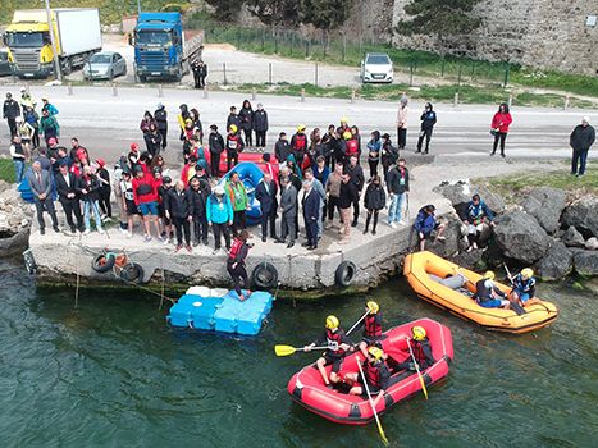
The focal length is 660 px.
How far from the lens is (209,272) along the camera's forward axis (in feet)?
50.6

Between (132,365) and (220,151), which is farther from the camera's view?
(220,151)

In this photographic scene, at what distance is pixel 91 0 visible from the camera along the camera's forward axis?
212 feet

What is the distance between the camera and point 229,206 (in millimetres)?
14673

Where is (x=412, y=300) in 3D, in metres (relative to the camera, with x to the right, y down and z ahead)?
(2.68, 1.80, 15.76)

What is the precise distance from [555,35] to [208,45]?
25836 millimetres

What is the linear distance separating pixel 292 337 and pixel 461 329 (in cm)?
369

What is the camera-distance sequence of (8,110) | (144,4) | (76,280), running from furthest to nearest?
(144,4), (8,110), (76,280)

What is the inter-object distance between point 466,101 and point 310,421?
75.9 feet

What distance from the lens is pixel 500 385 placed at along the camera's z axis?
1272cm

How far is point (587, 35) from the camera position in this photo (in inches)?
1524

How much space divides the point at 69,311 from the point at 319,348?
6242mm

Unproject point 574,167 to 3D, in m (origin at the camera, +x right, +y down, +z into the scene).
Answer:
(8.00, -1.66, 19.72)

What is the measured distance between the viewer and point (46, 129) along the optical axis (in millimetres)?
20724

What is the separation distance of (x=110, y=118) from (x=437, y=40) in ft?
90.0

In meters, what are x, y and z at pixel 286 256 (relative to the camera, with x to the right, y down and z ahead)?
(-0.29, 0.74, 15.01)

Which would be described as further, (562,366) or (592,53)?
(592,53)

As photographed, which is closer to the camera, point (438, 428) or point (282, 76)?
point (438, 428)

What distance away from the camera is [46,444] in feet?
35.9

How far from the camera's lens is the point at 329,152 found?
17960mm

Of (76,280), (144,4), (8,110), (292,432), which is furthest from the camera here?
(144,4)

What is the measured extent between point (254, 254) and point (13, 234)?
7.77 m

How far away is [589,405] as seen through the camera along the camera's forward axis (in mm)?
12275
